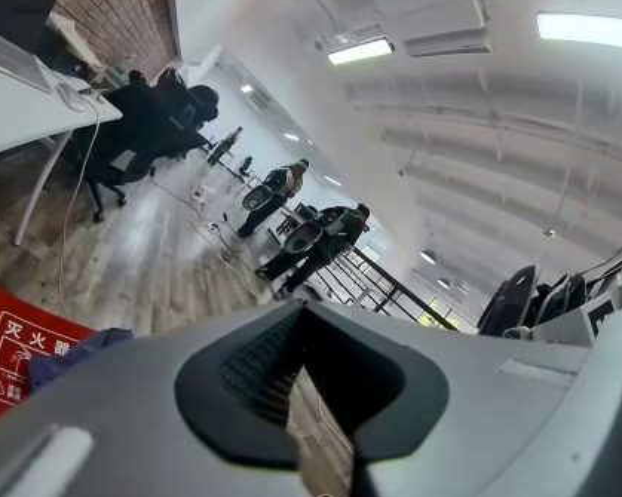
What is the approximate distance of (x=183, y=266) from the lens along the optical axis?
160.6 centimetres

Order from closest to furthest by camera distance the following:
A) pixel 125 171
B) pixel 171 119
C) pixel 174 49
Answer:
pixel 171 119
pixel 125 171
pixel 174 49

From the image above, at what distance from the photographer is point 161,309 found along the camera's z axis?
112.8cm

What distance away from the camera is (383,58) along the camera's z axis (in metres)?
2.437

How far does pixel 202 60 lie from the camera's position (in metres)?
2.610

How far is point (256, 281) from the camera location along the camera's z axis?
249.7 cm

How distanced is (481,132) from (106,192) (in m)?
4.676

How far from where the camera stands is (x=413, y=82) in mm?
2547

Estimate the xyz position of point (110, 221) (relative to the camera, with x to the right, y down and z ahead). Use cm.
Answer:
(-135.3, -10.9, 120.6)

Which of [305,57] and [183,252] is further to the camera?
[305,57]

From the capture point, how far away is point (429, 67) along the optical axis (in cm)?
212.1

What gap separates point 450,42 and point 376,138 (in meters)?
3.235

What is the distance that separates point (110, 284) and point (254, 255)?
2.193 m

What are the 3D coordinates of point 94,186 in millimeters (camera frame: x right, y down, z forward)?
(-1427, -326, 1073)

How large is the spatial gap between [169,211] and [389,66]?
3.574 m

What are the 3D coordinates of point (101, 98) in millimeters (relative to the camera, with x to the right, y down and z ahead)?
(-707, -455, 457)

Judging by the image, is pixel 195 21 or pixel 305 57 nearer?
pixel 195 21

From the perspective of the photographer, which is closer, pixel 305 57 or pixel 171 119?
pixel 171 119

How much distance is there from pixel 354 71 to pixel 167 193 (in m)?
3.600

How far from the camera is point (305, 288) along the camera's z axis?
359.4 centimetres

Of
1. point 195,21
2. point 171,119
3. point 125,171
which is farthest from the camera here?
point 195,21

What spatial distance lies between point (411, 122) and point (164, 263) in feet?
14.364

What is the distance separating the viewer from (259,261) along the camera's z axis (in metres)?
3.054
